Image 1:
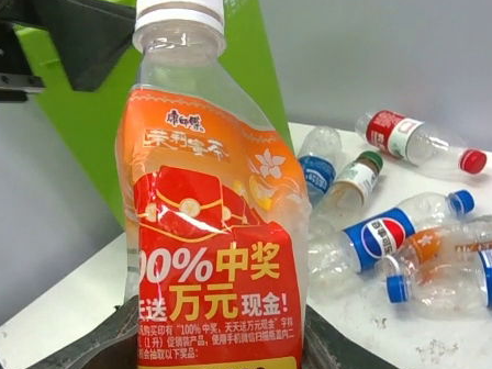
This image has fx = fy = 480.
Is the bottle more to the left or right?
right

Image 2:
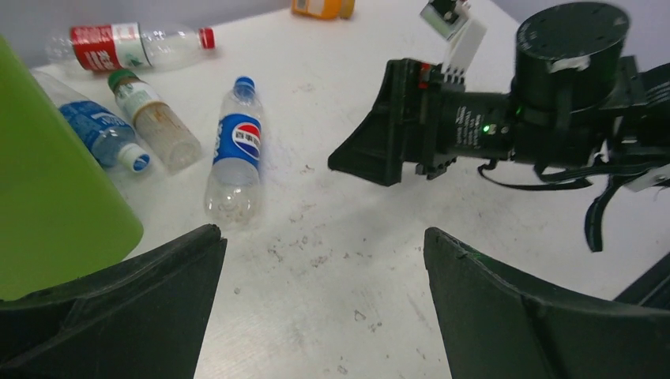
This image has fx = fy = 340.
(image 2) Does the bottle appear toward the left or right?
left

